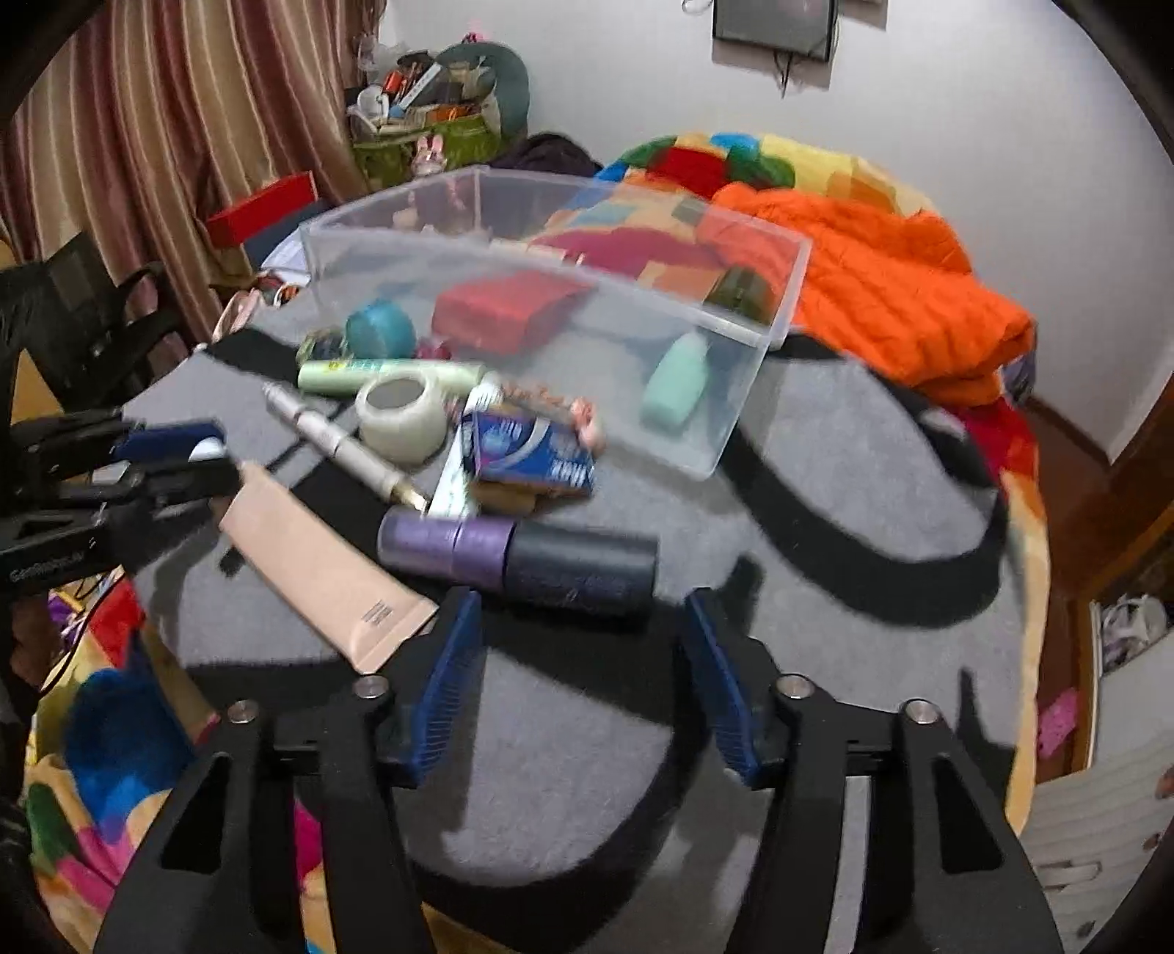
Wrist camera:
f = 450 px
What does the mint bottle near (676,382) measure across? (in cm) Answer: About 2.1 centimeters
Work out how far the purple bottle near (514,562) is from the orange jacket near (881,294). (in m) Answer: About 0.491 meters
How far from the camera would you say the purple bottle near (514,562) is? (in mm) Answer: About 130 millimeters
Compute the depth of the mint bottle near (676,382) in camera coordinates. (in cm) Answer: About 16.0 centimeters
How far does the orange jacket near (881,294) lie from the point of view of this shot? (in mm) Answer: About 381 millimeters
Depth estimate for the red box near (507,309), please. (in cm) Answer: About 17.5 centimeters
